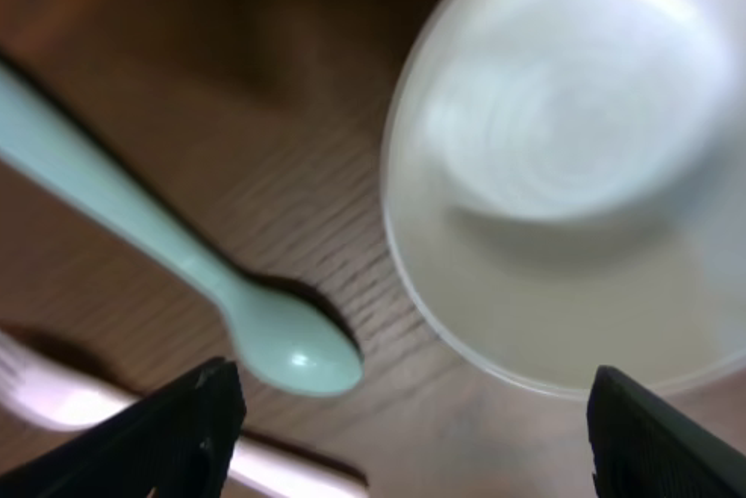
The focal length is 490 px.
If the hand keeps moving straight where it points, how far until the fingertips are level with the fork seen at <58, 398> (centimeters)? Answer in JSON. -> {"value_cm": 5.7}
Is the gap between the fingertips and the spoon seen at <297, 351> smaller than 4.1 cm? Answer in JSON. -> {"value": false}
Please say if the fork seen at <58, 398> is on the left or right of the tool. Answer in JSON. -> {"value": "left"}
